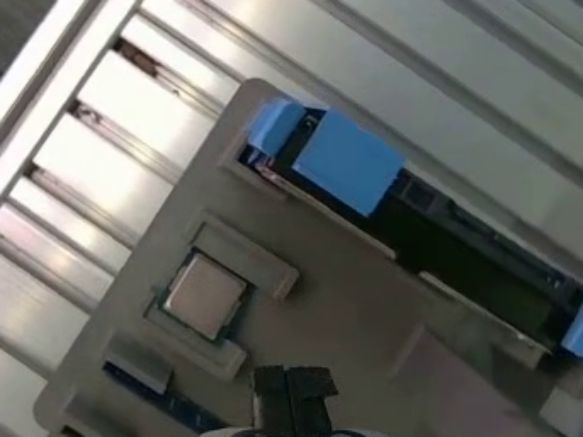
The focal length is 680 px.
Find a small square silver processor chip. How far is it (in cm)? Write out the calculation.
Location: (204, 293)
Edges: (175, 277), (232, 314)
Apparent size = √((232 - 175)² + (314 - 277)²) = 68 px
True size ≈ 3.3 cm
Distance from the camera = focal length × true size / apparent size = 680 × 3.3 / 68 = 33.0 cm
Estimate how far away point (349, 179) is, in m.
0.191
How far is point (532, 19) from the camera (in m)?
0.356
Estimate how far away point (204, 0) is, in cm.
35.4
